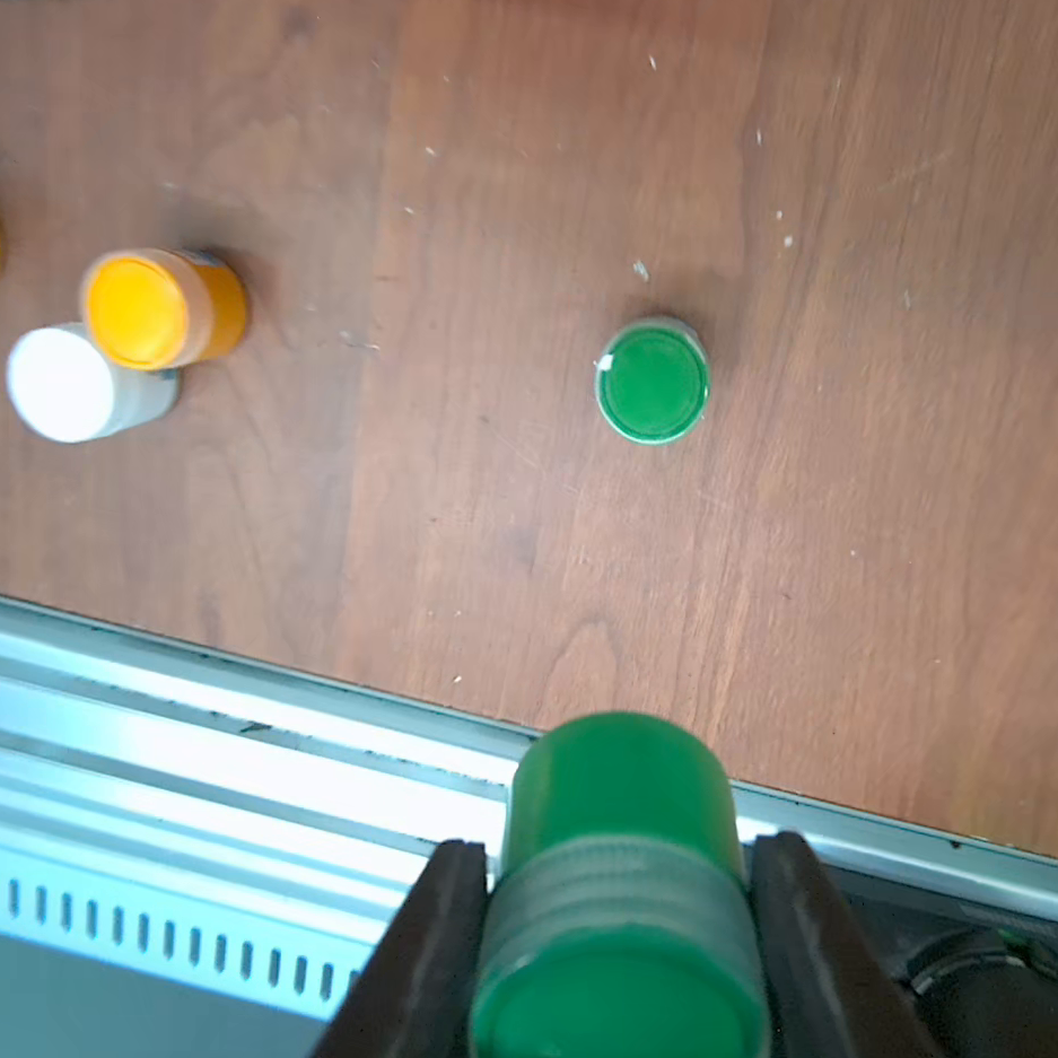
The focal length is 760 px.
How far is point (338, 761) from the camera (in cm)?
28.9
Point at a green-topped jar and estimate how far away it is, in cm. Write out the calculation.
Location: (620, 1043)
Endpoints: (484, 926), (753, 926)
Span in the image = 753 - 484 = 269 px
Real span ≈ 2.6 cm
Depth = focal length · real span / span in the image = 760 · 2.6 / 269 = 7.3 cm
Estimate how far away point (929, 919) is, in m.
0.27
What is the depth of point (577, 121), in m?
0.24
